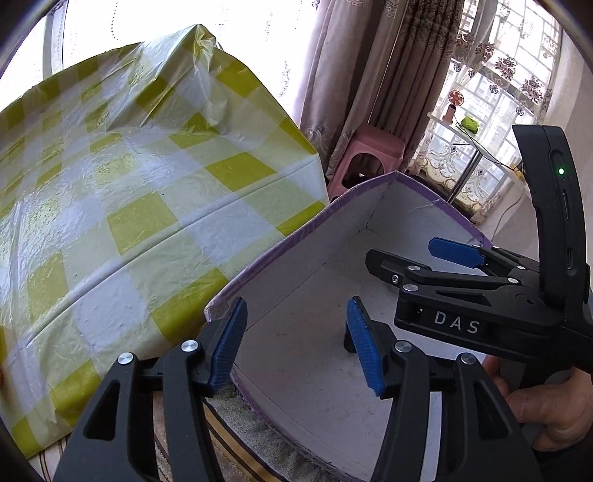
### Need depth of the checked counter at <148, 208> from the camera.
About 0.168 meters from the camera.

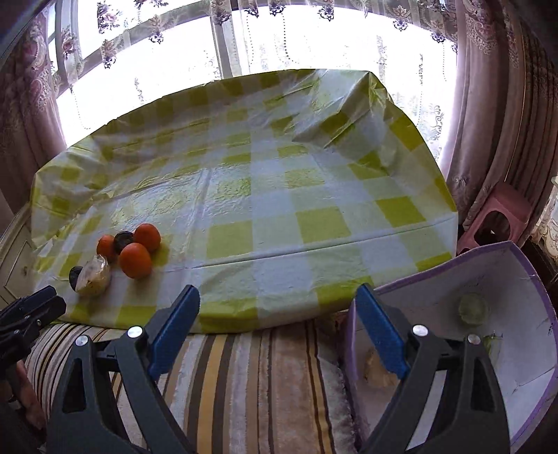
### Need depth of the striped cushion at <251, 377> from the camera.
About 0.145 meters from the camera.

